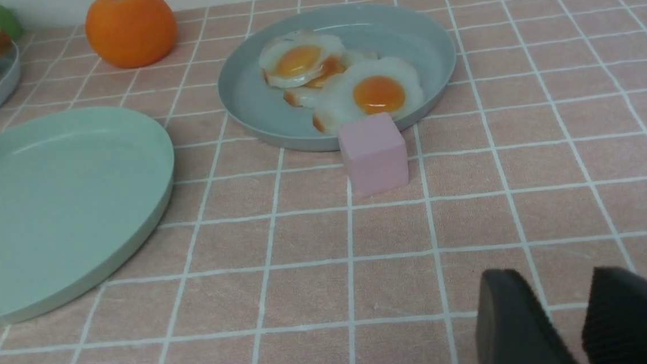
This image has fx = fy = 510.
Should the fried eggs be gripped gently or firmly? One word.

Gently

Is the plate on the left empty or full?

Empty

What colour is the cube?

The cube is pink.

From where this photo was taken, how far away is the grey-blue plate located at (406, 32) (m)?

0.444 metres

